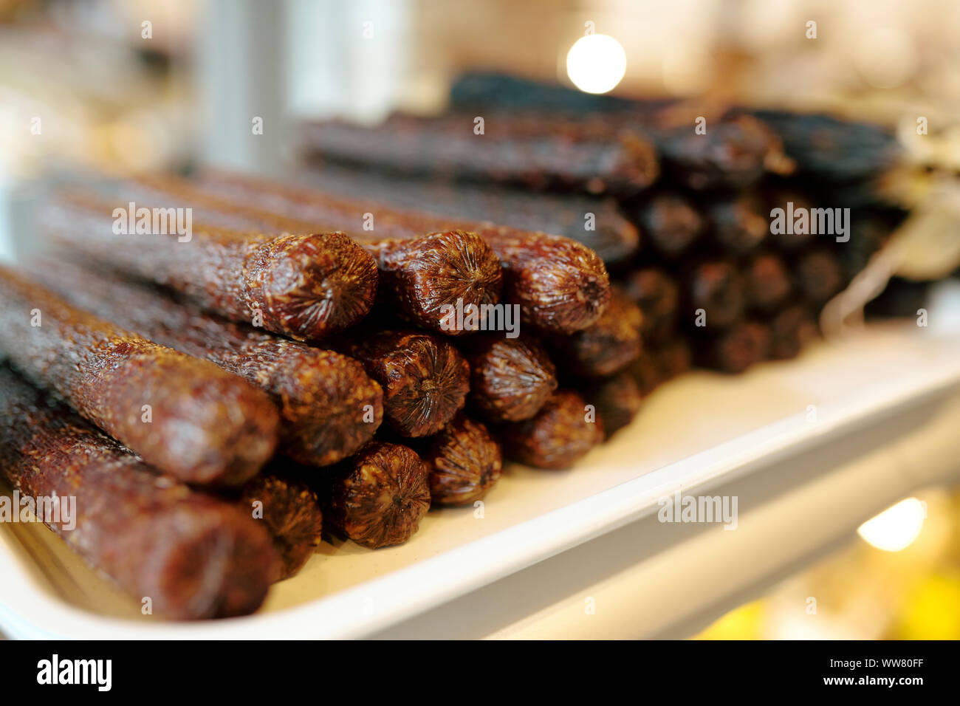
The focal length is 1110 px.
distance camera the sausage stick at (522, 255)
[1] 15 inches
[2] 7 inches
1

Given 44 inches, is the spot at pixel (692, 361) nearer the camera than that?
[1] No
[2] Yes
2

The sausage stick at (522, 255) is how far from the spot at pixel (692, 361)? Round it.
6 inches

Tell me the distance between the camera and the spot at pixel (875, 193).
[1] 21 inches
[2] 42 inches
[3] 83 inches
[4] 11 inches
1

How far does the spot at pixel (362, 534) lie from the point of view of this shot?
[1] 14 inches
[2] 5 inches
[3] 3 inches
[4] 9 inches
1

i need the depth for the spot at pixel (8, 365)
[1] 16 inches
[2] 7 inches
1

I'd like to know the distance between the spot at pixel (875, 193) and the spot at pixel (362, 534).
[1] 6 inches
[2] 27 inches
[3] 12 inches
3

